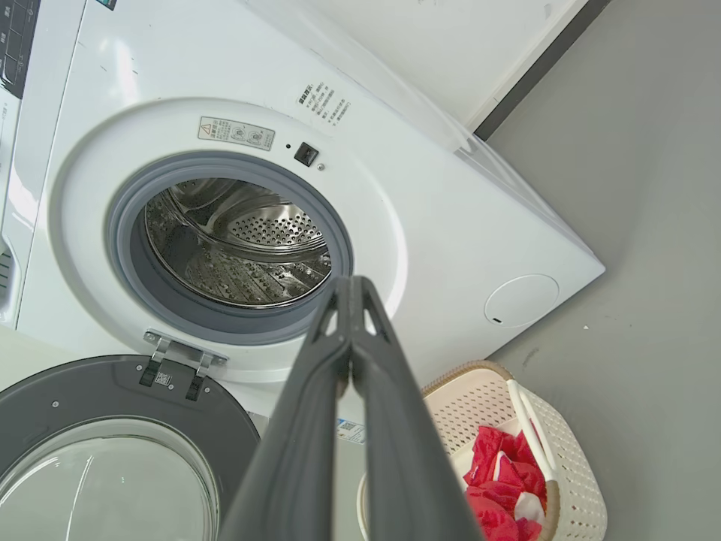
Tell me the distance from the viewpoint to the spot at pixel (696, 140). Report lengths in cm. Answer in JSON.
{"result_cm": 56.0}
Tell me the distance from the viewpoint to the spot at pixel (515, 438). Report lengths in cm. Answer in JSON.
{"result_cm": 58.5}
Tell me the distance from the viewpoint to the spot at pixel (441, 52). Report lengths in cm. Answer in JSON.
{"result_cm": 88.7}
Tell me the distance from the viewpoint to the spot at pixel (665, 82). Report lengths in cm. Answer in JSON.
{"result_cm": 64.1}
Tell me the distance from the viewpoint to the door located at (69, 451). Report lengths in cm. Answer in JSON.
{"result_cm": 47.2}
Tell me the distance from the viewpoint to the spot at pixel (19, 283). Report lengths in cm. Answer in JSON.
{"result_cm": 50.1}
